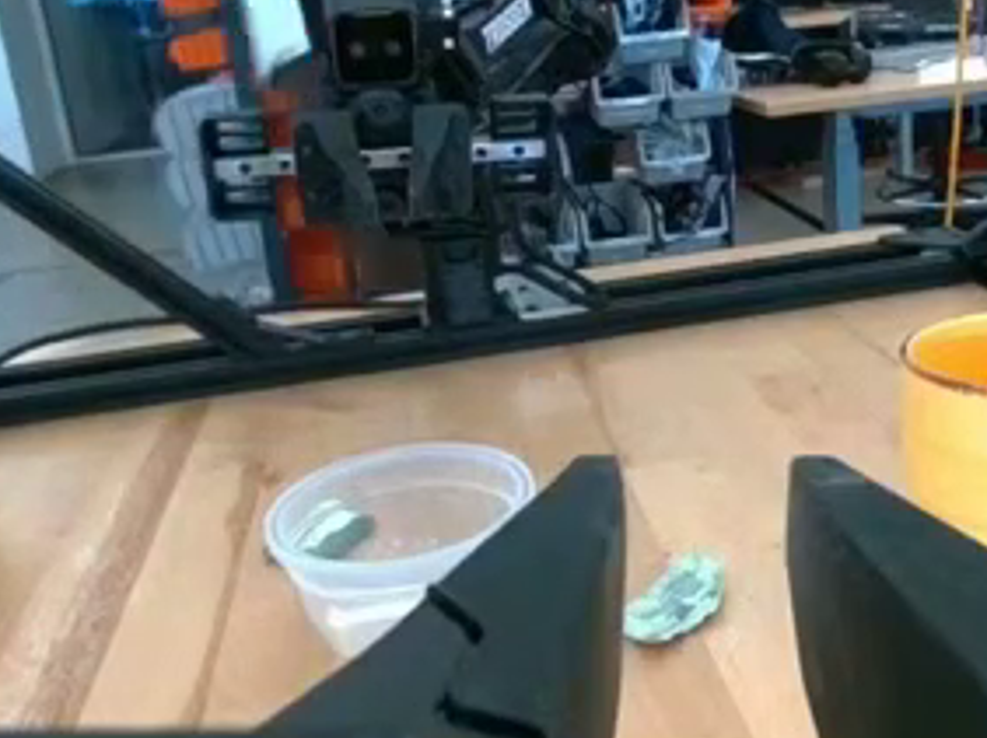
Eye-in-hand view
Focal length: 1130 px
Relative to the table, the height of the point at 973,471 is 7.5 centimetres.
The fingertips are 20.3 centimetres off the table.
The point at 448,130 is 17.3 centimetres above the table.
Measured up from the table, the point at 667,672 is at 0.0 centimetres.
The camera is 25.5 centimetres above the table.
